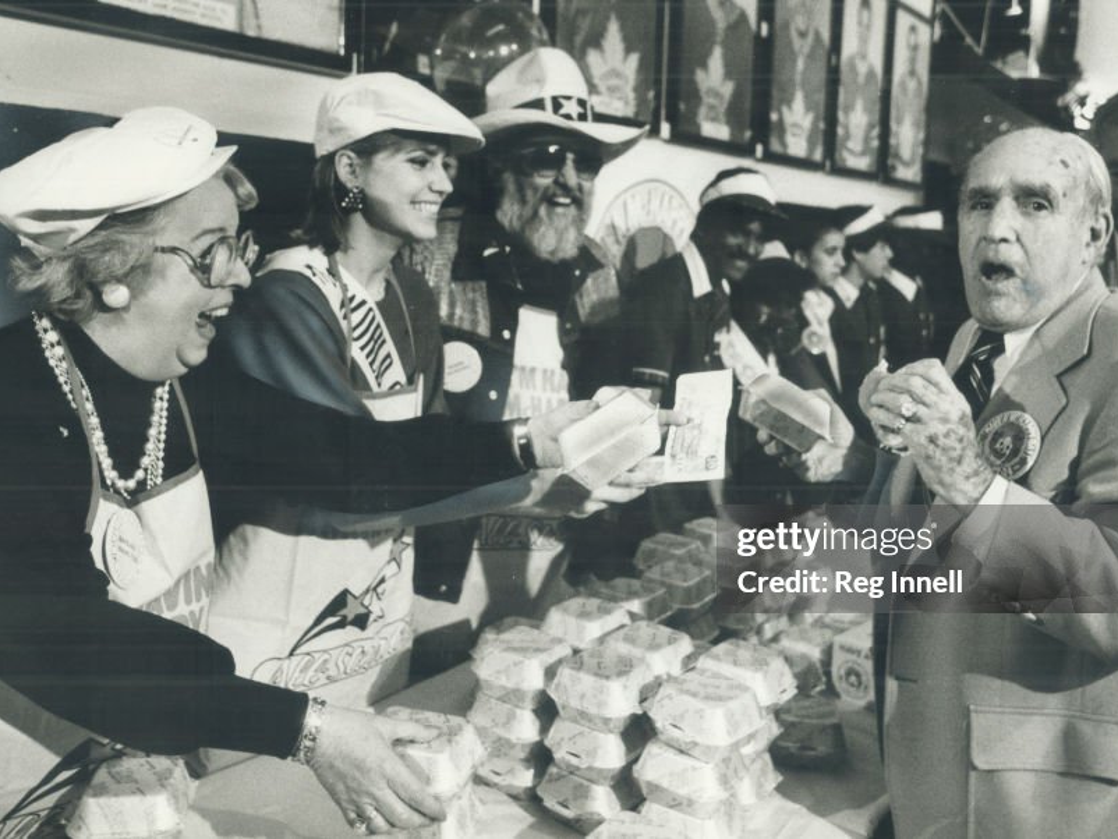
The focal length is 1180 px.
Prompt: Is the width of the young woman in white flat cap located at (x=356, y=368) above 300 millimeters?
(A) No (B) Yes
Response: B

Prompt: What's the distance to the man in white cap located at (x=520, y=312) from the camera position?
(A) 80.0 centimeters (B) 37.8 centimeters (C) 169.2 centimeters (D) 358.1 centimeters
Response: C

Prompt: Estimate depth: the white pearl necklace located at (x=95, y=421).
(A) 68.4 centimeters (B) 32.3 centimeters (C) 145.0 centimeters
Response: C

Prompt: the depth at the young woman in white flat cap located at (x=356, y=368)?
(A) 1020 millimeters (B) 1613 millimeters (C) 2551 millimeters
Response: B

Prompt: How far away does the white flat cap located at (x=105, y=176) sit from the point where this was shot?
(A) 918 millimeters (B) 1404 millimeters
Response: B

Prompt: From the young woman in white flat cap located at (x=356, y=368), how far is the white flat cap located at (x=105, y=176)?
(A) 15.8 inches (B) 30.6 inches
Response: A

